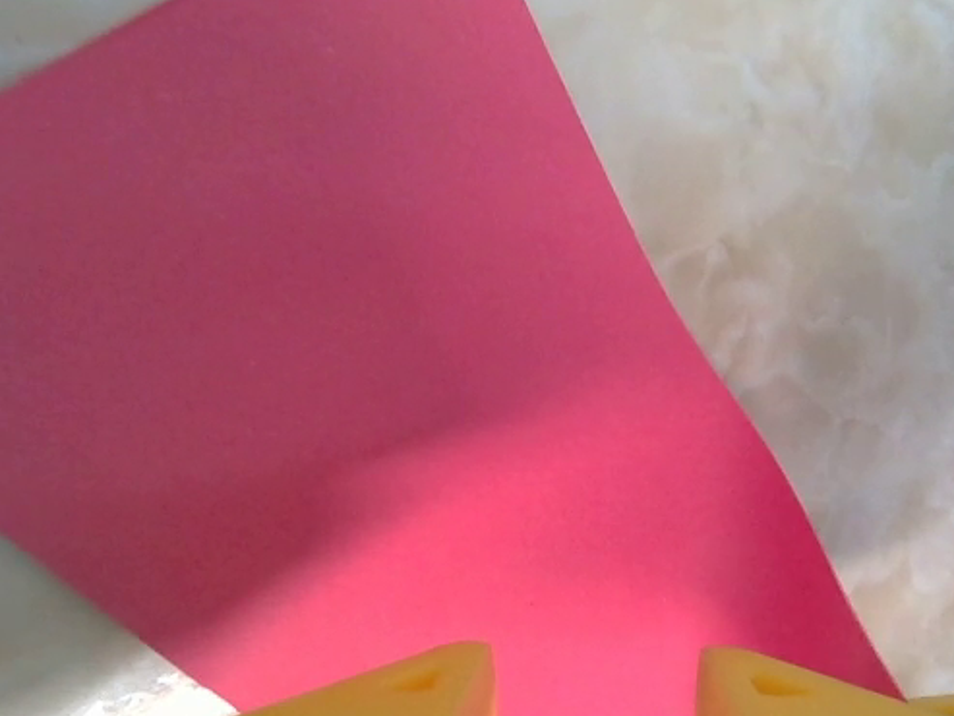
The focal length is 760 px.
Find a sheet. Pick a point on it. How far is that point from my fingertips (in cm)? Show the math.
Where the fingertips would meet: pixel (597, 681), depth ≈ 9.4 cm
Sheet: pixel (372, 320), depth ≈ 10.8 cm
Forward = object depth - fingertip depth = 10.8 - 9.4 = 1.4 cm
Right of the fingertips ≈ -3.2 cm
Down from the fingertips ≈ -4.6 cm
Total distance = √(forward² + right² + down²) = √(1.4² + (-3.2)² + (-4.6)²) = 5.8 cm
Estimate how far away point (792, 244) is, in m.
0.16
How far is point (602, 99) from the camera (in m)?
0.12
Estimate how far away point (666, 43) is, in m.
0.13
